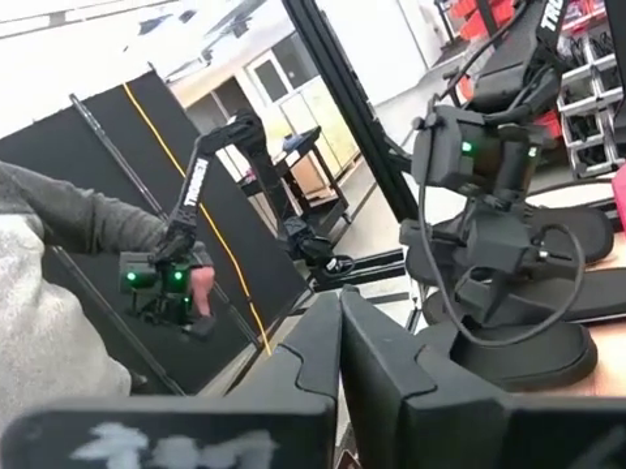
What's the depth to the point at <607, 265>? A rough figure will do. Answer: About 57 cm.
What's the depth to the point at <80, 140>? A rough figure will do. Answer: About 225 cm.
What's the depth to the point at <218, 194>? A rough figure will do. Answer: About 270 cm.
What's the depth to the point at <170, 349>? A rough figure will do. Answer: About 242 cm.
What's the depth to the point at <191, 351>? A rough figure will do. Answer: About 249 cm.
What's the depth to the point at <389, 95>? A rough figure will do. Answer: About 605 cm.
